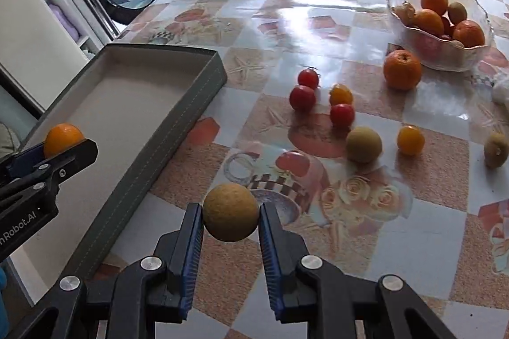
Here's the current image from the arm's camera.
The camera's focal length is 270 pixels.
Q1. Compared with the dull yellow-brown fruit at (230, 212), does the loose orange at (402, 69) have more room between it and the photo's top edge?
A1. No.

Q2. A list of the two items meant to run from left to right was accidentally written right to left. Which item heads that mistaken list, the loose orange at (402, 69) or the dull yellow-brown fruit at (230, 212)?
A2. The loose orange.

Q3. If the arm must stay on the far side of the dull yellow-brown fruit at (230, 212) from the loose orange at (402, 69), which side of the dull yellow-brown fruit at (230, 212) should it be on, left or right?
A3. Left.

